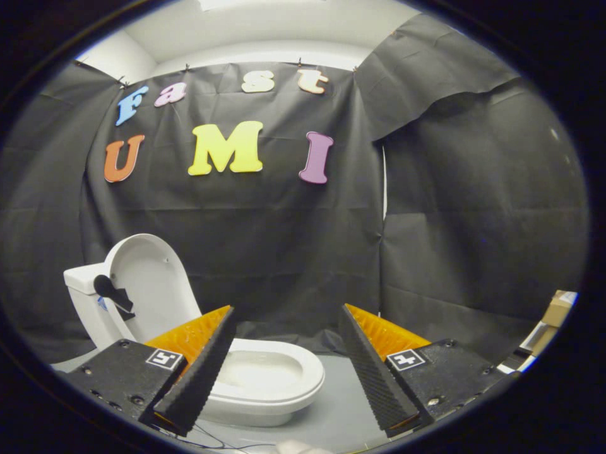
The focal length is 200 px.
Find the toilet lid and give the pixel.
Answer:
[151, 281]

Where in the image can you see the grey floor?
[336, 416]

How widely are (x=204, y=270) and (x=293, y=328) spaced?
0.68m

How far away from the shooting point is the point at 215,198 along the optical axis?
3.112 ft

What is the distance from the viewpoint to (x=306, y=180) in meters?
1.02

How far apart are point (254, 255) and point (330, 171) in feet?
2.12

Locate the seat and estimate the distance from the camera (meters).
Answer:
(277, 375), 0.473 meters

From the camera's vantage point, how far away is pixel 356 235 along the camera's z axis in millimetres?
1067

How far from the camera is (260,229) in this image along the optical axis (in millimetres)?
1029

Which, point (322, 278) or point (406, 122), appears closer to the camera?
point (406, 122)

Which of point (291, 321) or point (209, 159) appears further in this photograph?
point (291, 321)

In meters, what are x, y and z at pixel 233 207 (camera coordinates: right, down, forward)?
(-0.348, -0.115, 0.974)

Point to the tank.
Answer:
[83,297]

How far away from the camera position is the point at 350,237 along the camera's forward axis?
109.0cm

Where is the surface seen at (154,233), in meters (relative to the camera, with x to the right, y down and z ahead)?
(-0.818, 0.039, 0.905)

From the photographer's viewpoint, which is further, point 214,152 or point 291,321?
point 291,321

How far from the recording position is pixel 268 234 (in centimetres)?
104.3

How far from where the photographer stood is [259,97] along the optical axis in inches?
36.34

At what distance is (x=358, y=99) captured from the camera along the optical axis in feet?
3.22

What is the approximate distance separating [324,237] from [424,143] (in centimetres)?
75.1

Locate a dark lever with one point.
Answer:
[112,292]

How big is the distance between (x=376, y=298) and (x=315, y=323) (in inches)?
16.98
